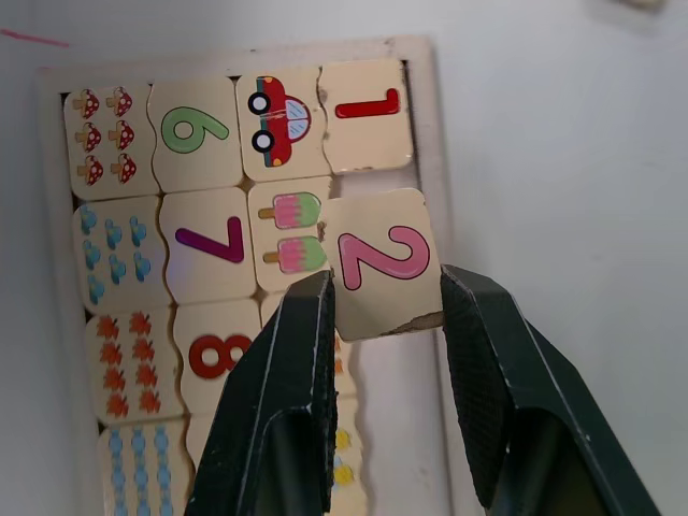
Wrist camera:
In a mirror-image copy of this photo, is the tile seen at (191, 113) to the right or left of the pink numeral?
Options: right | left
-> right
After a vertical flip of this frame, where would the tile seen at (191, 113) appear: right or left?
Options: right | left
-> left
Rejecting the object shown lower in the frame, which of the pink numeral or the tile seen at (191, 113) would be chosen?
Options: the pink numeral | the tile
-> the tile
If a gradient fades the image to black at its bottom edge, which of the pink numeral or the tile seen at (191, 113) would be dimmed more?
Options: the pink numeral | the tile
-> the pink numeral
